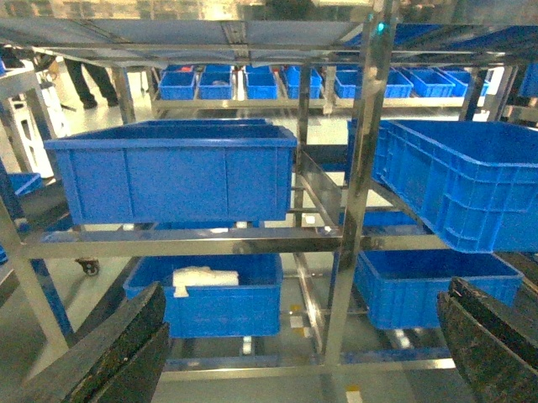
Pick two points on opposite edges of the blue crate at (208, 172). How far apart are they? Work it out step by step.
Real span ≈ 44.0 cm
Opposite edges: (62, 175), (290, 171)
Span in the image = √((290 − 62)² + (175 − 171)²) = 228 px
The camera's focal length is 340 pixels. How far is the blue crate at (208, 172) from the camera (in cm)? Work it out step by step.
Distance = focal length × real span ÷ span in the image = 340 × 44.0 ÷ 228 = 65.6 cm
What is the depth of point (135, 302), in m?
0.090
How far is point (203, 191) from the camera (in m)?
0.675
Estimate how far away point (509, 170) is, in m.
0.520
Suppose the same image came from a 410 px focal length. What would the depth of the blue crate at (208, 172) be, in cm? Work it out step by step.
Distance = focal length × real span ÷ span in the image = 410 × 44.0 ÷ 228 = 79.1 cm
